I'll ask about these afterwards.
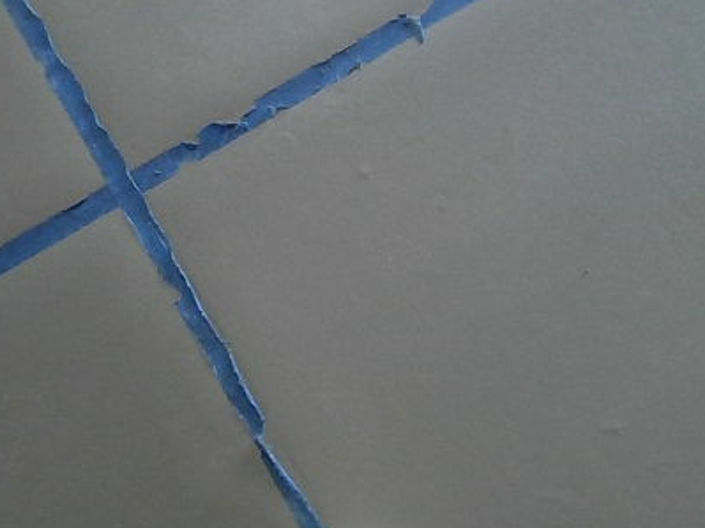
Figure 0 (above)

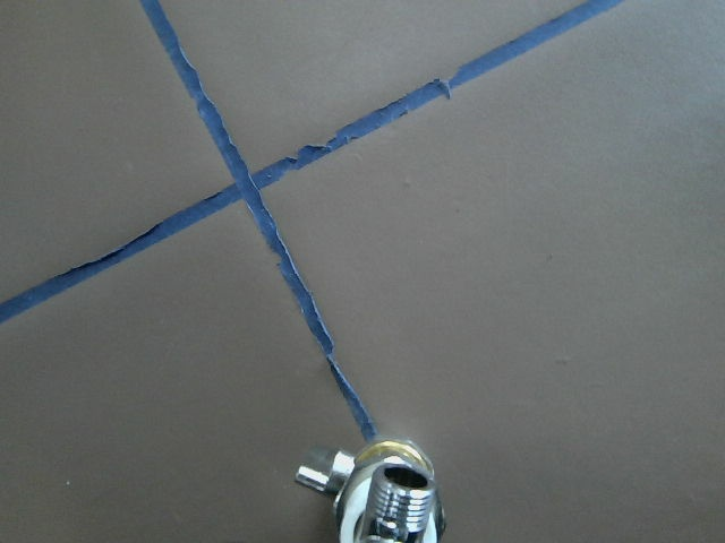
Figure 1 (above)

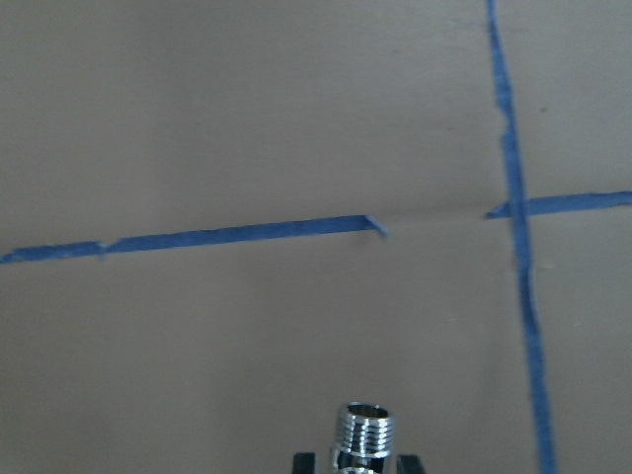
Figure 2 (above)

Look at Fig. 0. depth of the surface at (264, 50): 32 cm
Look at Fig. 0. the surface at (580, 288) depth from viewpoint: 30 cm
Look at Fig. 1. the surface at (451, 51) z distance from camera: 30 cm
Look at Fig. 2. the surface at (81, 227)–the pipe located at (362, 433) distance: 25 cm
